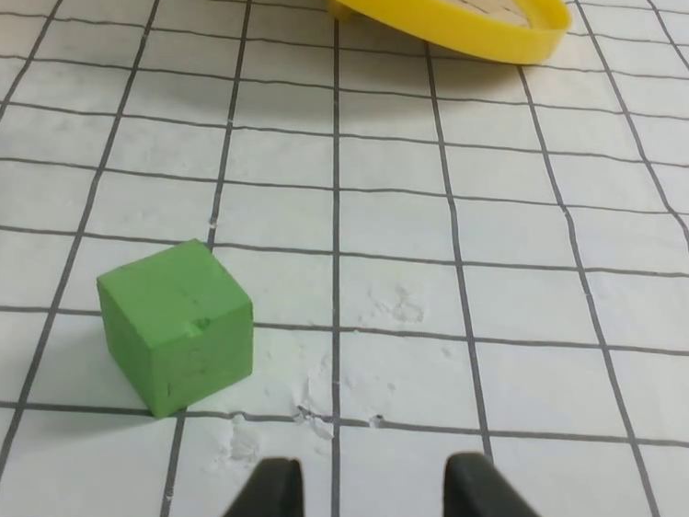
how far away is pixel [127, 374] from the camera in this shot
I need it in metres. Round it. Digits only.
0.26
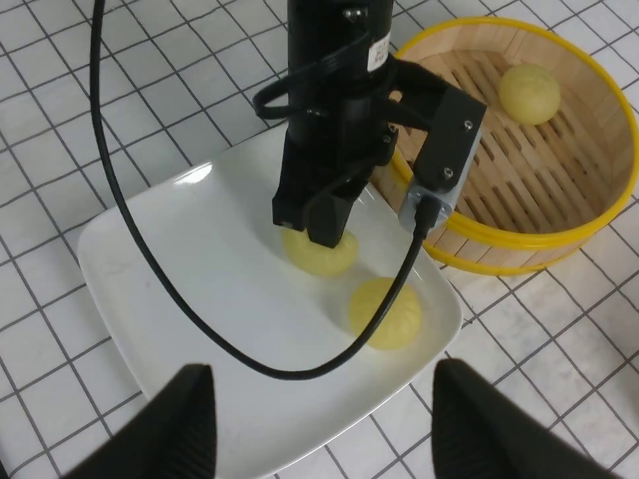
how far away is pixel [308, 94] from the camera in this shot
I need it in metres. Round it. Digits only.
0.34
